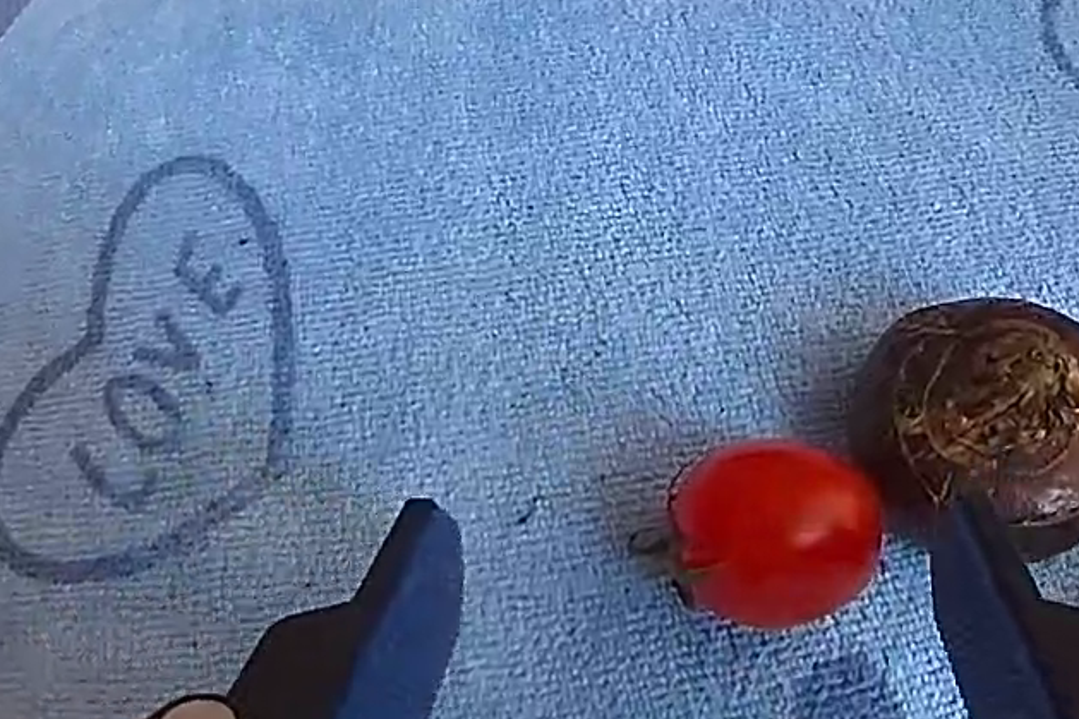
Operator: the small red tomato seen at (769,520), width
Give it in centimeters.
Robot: 2.7 centimeters
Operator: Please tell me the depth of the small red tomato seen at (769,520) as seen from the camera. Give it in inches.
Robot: 5.0 inches
